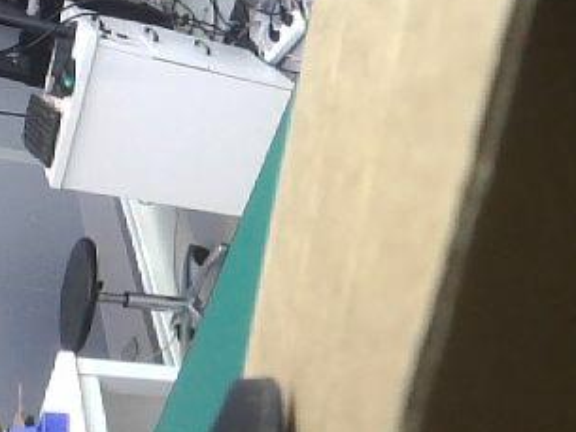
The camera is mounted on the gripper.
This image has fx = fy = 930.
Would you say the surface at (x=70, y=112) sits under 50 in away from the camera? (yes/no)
No
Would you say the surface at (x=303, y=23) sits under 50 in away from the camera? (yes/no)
No
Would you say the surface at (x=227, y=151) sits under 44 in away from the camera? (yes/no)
No
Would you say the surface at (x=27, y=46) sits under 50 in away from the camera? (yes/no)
No
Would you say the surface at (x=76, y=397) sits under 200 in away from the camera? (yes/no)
Yes
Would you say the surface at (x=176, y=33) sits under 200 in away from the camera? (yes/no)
Yes
